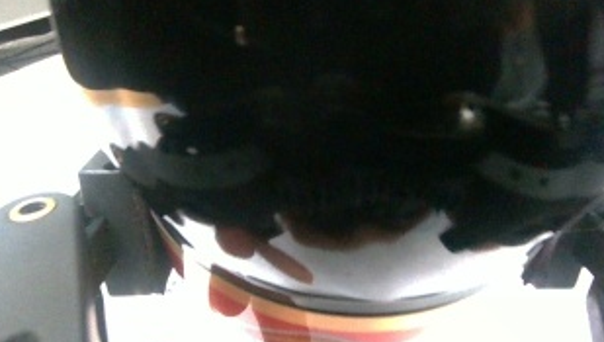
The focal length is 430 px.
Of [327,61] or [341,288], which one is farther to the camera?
[341,288]

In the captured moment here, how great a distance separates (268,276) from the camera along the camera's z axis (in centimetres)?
7.6

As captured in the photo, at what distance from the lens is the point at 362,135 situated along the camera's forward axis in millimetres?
54

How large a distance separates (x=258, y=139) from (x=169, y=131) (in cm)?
1.3

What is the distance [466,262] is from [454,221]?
1.1cm

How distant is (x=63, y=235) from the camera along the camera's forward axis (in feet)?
0.235

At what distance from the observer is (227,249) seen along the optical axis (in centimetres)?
7.3

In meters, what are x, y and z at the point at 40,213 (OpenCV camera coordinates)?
(-0.047, 0.008, 0.076)

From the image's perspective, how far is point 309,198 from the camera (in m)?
0.061

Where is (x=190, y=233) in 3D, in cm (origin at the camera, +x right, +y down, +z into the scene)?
(-1.9, 1.1, 7.3)

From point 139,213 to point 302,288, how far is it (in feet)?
0.119

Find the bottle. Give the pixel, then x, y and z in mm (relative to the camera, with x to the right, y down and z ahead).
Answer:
(362, 112), at (8, -7, 52)

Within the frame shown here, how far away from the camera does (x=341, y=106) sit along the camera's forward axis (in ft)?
0.171

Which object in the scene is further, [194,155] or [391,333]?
[391,333]

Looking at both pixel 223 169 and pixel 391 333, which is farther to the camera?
pixel 391 333

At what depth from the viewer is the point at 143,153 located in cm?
6.3

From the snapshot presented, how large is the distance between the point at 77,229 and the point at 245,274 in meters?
0.030

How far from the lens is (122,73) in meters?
0.055
